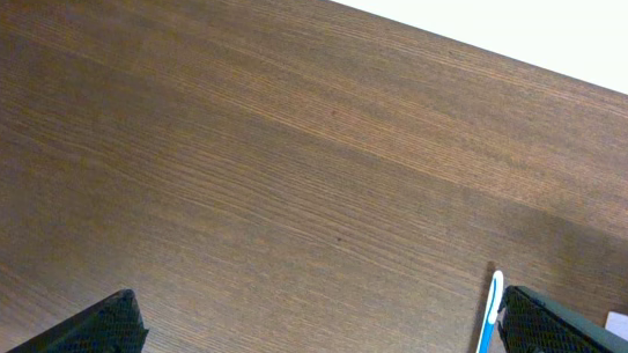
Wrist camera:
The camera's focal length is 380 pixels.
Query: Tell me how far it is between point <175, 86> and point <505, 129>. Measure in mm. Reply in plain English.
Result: 348mm or so.
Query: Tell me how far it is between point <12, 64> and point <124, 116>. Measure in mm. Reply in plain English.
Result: 138mm or so.
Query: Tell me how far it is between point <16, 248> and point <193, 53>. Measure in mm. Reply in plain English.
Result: 263mm or so.
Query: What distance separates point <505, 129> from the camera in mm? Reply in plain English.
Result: Looks like 381mm.
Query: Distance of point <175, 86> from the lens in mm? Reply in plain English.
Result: It's roughly 399mm from the lens.
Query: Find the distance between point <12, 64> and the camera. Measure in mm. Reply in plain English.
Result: Roughly 409mm from the viewpoint.
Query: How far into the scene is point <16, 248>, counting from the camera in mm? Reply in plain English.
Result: Looks like 379mm.
